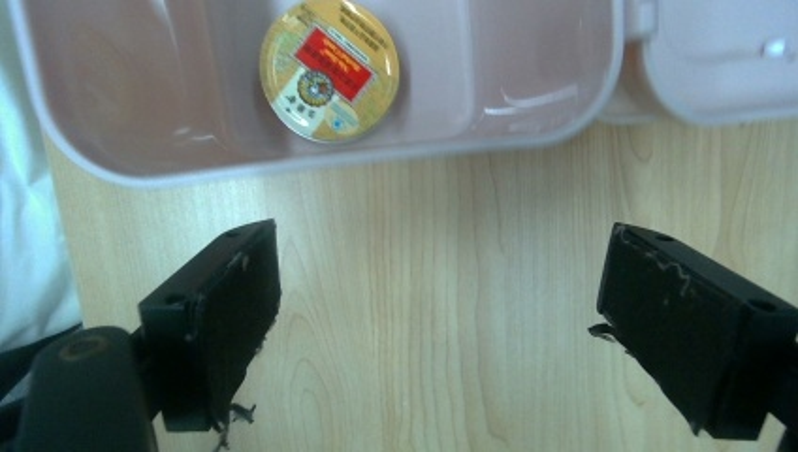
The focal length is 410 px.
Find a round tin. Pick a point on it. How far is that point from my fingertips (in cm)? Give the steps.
Where the fingertips would meet: at (430, 249), depth ≈ 11.2 cm
Round tin: at (328, 51), depth ≈ 20.4 cm
Ahead = object depth - fingertip depth = 20.4 - 11.2 = 9.2 cm
Right of the fingertips ≈ -4.4 cm
Down from the fingertips ≈ -9.3 cm
Distance = sqrt(ahead^2 + right^2 + down^2) = sqrt(9.2^2 + (-4.4)^2 + (-9.3)^2) = 13.8 cm
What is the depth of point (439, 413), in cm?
27.2
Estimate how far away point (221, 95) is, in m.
0.224
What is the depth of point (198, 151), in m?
0.226
